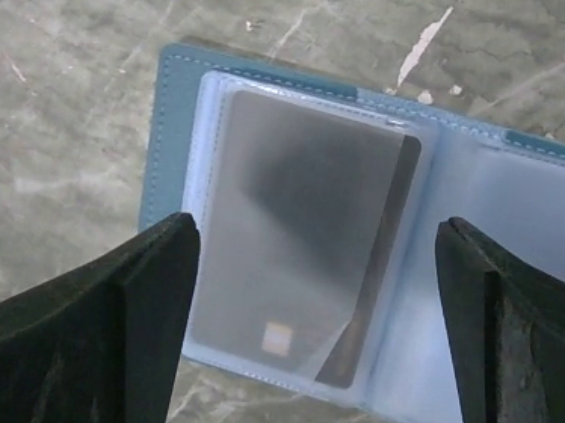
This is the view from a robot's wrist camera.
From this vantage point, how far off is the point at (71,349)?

Looks like 8.5 centimetres.

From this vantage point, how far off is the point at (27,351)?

Looks like 7.4 centimetres.

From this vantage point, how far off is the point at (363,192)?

Looks like 17.5 centimetres.

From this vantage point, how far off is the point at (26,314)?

Looks like 8.9 centimetres.

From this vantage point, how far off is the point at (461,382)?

Looks like 12.4 centimetres.

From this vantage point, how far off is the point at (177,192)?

Looks like 19.3 centimetres.

